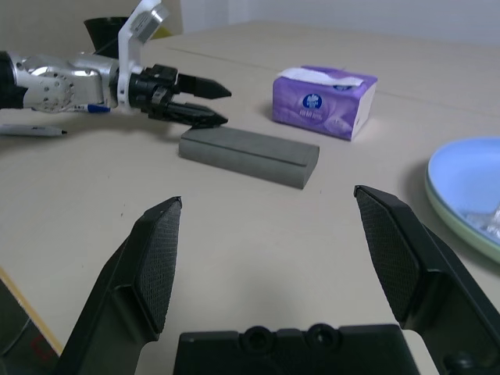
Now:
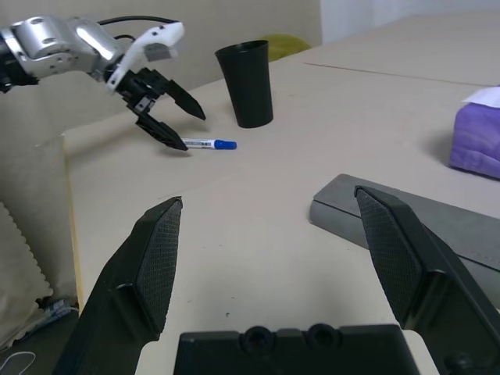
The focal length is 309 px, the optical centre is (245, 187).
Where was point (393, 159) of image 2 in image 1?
[238, 118]
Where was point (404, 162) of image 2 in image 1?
[245, 119]
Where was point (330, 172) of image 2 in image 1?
hidden
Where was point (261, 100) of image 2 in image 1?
hidden
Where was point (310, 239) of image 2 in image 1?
[179, 167]
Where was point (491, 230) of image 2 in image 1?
[288, 147]
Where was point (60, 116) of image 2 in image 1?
out of view
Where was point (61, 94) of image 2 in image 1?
out of view
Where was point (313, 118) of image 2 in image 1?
hidden
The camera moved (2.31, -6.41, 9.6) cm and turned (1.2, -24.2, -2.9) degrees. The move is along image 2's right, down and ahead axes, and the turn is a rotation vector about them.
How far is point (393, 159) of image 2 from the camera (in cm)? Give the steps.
Match in image 1: (238, 118)
Lens distortion: small
With the camera's turn undone = (238, 118) rotated by (-1.2, 24.2, 2.9) degrees = (379, 122)
Shift in y = 122 - 159 = -37 px
Pixels from centre = 122 - 187 = -65 px
Depth = (focal length * move down - pixels from centre * move ahead) / shift = (309 * (-6.41) - (-65) * 9.6) / (-37) = (-1980.69 - (-624)) / (-37) = -1356.69 / (-37) = 36.7 cm
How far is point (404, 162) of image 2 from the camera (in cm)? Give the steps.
Match in image 1: (245, 119)
Lens distortion: small
With the camera's turn undone = (245, 119) rotated by (-1.2, 24.2, 2.9) degrees = (387, 123)
Shift in y = 123 - 162 = -39 px
Pixels from centre = 123 - 187 = -64 px
Depth = (focal length * move down - pixels from centre * move ahead) / shift = (309 * (-6.41) - (-64) * 9.6) / (-39) = (-1980.69 - (-614.4)) / (-39) = -1366.29 / (-39) = 35.0 cm
